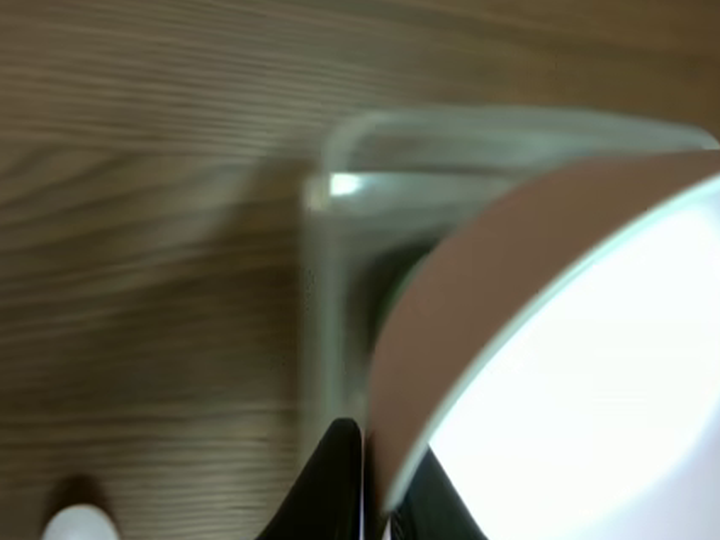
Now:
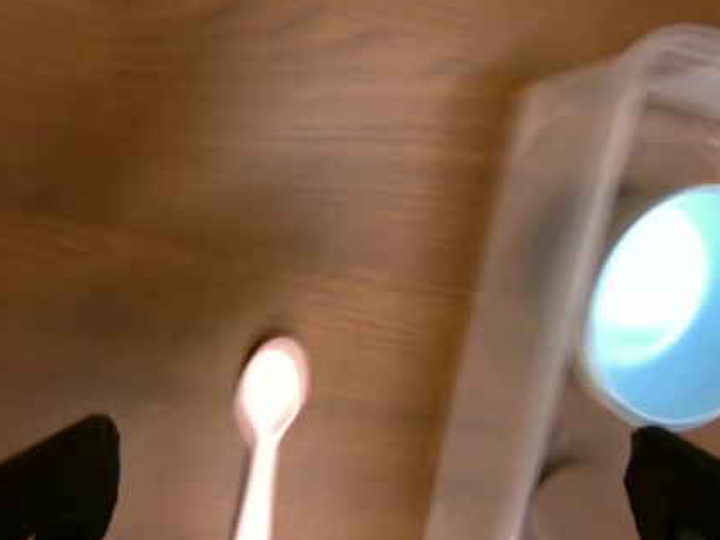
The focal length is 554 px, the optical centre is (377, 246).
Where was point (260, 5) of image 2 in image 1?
out of view
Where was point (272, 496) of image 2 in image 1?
out of view
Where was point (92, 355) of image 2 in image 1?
out of view
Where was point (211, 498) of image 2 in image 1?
out of view
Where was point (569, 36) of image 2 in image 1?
[338, 121]
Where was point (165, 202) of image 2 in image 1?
out of view
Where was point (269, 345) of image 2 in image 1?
[62, 516]
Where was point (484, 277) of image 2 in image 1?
[305, 383]
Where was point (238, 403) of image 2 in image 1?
out of view
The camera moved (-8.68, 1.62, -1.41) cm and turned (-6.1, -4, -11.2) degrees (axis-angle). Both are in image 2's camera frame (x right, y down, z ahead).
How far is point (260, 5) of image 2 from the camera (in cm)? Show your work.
Match in image 1: out of view, so can't triangulate
Depth ≈ 25.2 cm
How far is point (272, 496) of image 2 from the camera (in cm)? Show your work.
Match in image 1: out of view, so can't triangulate
Depth ≈ 30.3 cm
